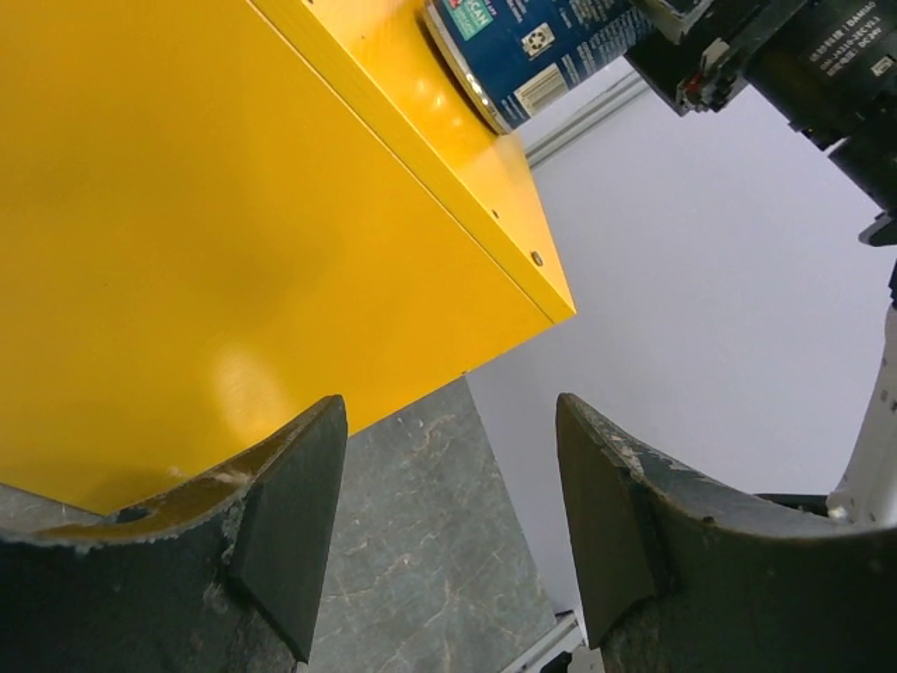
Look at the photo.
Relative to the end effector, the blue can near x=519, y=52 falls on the right.
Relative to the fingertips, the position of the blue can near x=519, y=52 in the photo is higher.
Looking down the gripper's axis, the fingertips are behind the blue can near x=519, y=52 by 19.2 centimeters.
